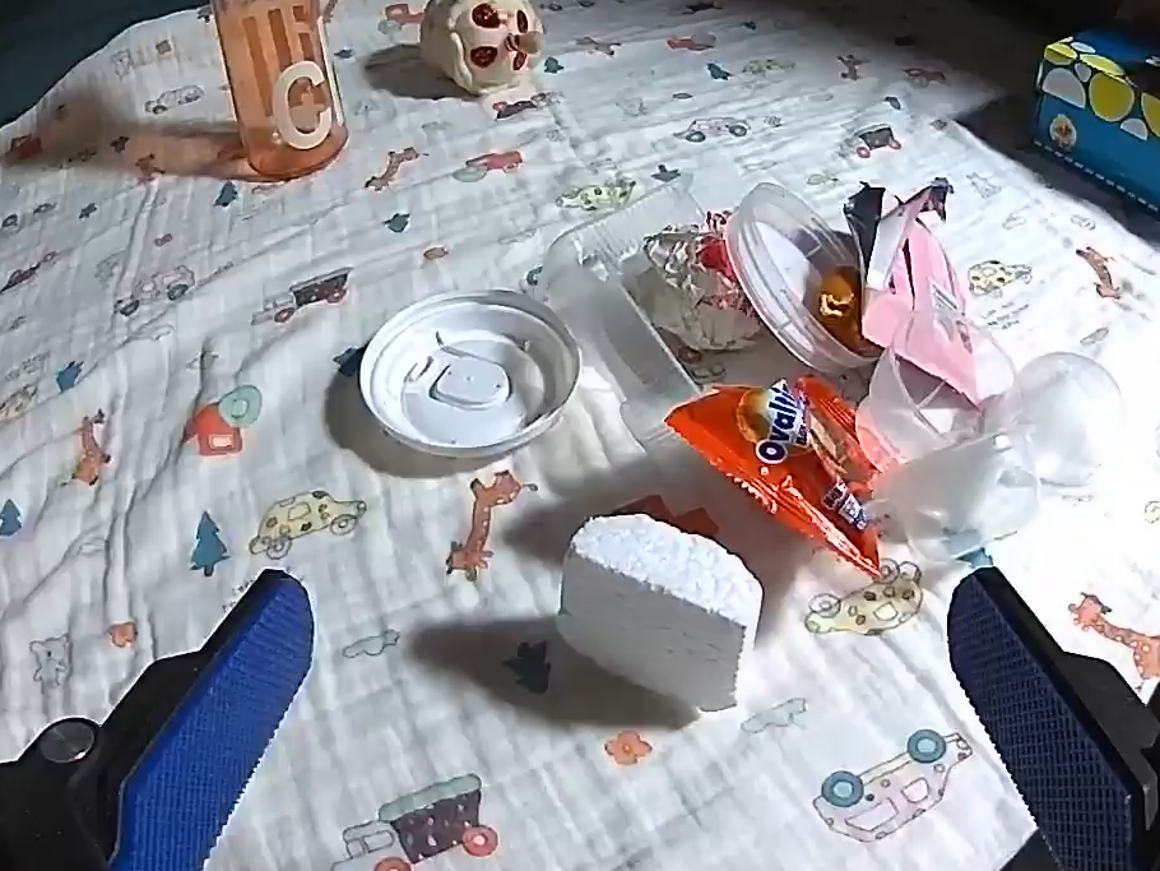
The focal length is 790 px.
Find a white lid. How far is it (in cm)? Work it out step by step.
Position in the image: (472, 378)
Edges: (359, 385), (579, 367)
Size in the image = √((579 - 359)² + (385 - 367)²) = 221 px
Physical size ≈ 9.7 cm
Depth = focal length · physical size / size in the image = 790 · 9.7 / 221 = 34.7 cm
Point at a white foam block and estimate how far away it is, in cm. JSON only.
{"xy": [657, 602], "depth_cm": 21.0}
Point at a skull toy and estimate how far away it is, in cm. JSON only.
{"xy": [479, 27], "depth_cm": 51.2}
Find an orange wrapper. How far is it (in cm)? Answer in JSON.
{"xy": [784, 441], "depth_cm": 24.8}
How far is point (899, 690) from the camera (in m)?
0.239
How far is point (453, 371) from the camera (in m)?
0.346
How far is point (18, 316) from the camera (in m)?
0.386
